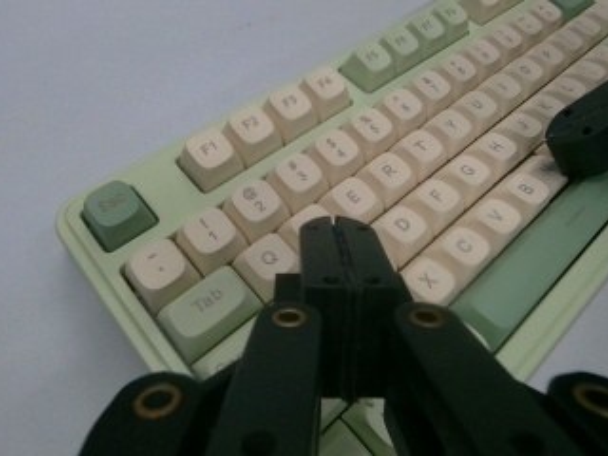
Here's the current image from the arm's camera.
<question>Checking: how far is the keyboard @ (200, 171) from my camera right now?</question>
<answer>13.8 cm</answer>
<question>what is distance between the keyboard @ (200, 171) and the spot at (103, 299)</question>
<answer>5.0 cm</answer>
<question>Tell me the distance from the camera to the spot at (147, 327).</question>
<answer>11.5 cm</answer>
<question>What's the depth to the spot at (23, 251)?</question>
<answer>15.5 cm</answer>
